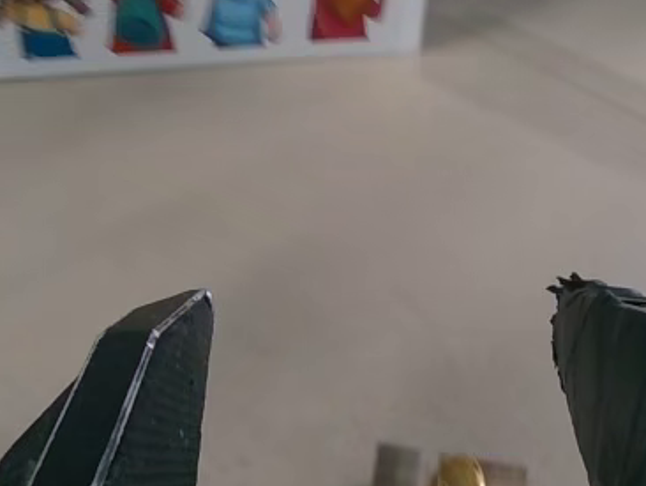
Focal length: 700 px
the spot at (x=551, y=151) z distance from camera (centimeters):
22.6
the spot at (x=368, y=202) z distance from camera (centimeters):
20.9
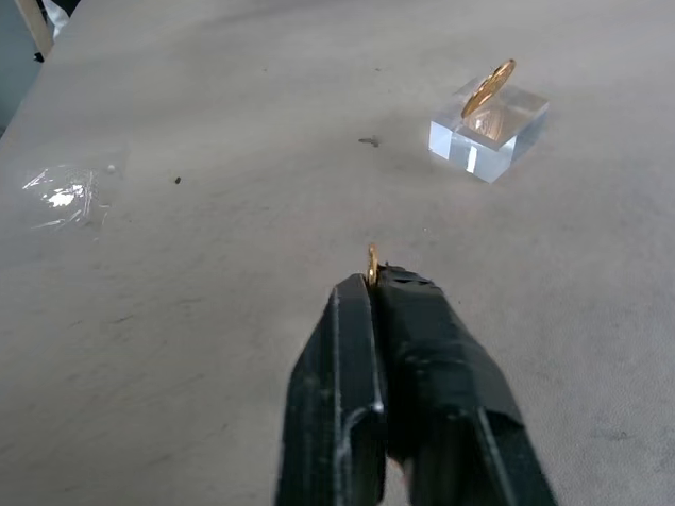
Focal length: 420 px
the spot at (x=648, y=205) z distance from camera (centimeters):
13.9
the spot at (x=509, y=300) z distance from camera (centimeters):
12.5
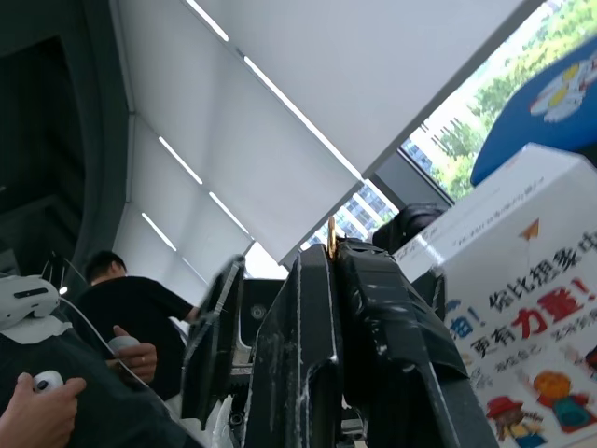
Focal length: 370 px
the spot at (x=201, y=348) z distance from camera (centimeters):
12.1
the spot at (x=531, y=329) z distance from camera (centimeters):
21.5
